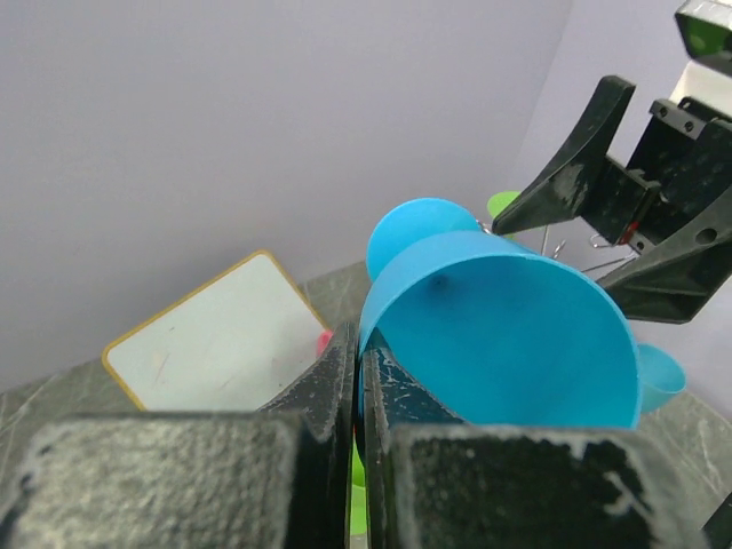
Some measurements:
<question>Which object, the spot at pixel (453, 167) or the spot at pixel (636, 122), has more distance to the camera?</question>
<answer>the spot at pixel (453, 167)</answer>
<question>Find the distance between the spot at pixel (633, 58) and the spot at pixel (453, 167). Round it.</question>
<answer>approx. 14 in</answer>
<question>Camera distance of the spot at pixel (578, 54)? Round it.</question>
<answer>approx. 33 in</answer>
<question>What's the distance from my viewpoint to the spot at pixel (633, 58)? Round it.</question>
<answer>approx. 30 in</answer>
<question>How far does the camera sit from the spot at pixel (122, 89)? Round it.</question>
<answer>approx. 20 in</answer>
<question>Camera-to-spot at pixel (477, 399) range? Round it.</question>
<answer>approx. 7 in</answer>
